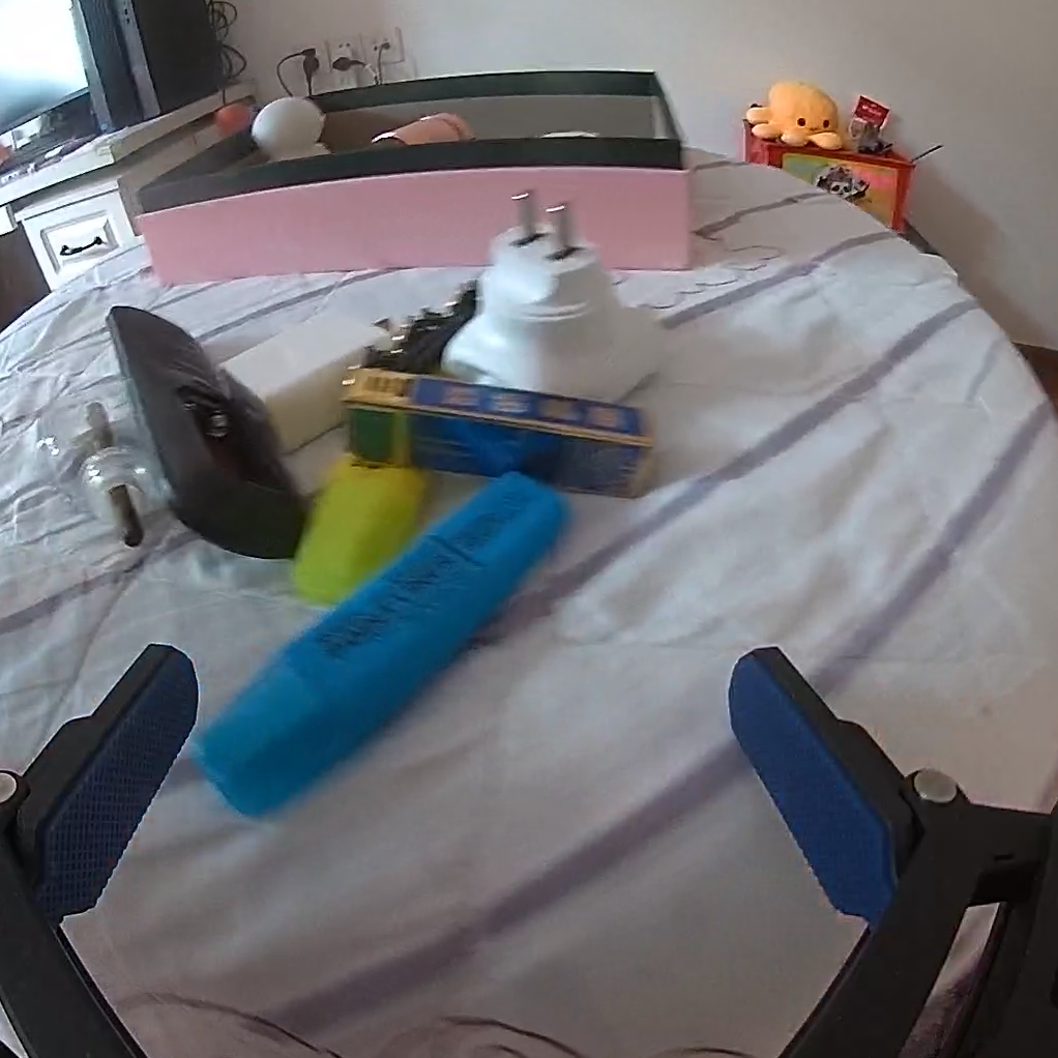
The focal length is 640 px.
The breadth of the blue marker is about 2.4 centimetres.
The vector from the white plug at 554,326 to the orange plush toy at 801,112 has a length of 114.4 centimetres.
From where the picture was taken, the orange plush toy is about 90.9 centimetres away.
